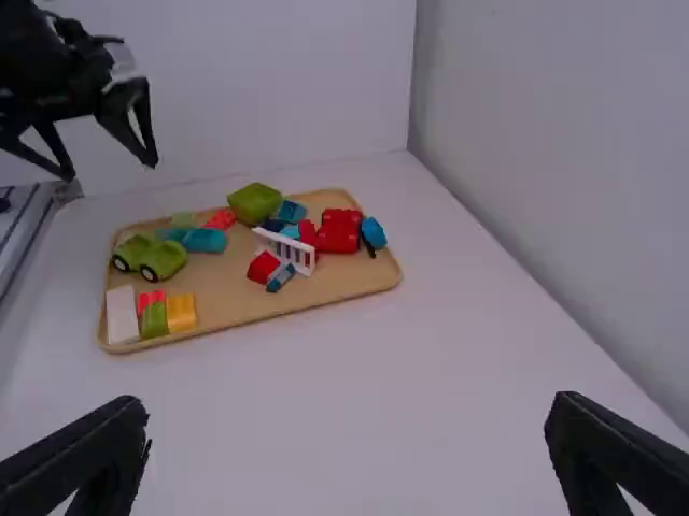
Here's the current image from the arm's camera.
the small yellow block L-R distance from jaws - left by 0.191 metres
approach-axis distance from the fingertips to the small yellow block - 0.340 metres
